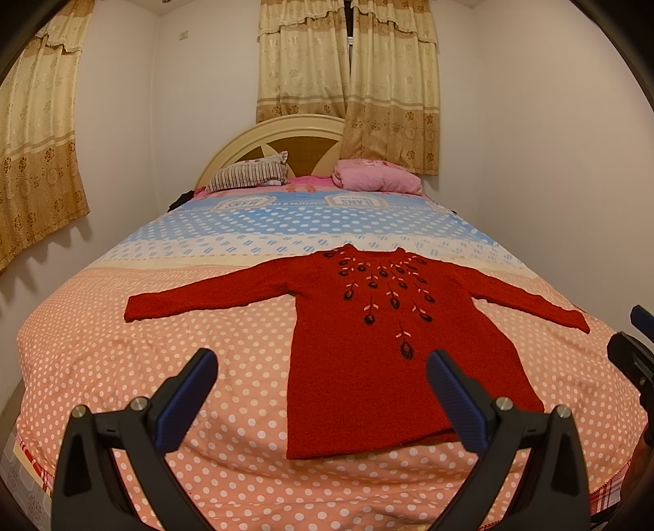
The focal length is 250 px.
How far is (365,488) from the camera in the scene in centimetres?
20.1

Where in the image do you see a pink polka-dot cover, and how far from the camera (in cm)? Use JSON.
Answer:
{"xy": [164, 368], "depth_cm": 30.3}

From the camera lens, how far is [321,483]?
0.211 metres

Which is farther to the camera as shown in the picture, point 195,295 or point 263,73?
point 263,73

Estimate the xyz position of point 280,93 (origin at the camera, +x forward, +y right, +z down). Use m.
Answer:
(1.578, -0.309, -1.482)

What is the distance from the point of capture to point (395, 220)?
3.061ft

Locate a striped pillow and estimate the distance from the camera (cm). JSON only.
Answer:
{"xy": [249, 177], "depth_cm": 164.1}

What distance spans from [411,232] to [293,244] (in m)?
0.417

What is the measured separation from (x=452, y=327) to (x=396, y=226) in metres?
0.582

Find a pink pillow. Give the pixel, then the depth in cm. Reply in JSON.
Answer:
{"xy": [376, 177], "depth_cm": 144.8}

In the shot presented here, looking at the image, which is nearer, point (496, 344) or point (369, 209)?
point (496, 344)

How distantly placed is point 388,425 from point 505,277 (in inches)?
21.24

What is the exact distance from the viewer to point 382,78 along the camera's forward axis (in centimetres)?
146.5

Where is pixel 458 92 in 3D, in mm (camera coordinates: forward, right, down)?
(1480, 1235, -1643)

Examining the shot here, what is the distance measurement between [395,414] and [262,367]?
0.188 meters

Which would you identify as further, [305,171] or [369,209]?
[305,171]

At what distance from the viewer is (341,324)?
0.393 meters

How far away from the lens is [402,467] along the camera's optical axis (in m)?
0.201

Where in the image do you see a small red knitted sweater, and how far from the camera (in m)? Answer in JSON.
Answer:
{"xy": [368, 360], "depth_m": 0.325}

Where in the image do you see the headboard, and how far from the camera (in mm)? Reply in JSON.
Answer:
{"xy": [286, 139], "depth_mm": 1764}

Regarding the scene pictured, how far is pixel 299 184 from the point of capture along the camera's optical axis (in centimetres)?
165.1

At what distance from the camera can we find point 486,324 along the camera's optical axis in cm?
36.0
